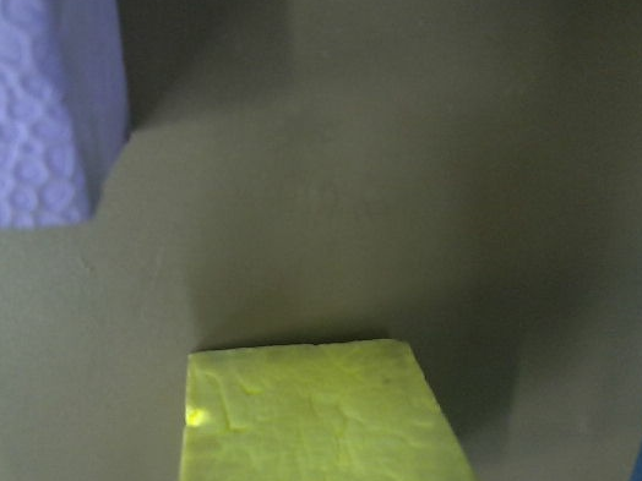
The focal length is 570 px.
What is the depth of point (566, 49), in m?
0.13
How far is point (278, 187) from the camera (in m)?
0.14
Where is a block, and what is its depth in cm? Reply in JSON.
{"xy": [322, 462], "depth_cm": 11.8}
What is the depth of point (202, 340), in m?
0.16
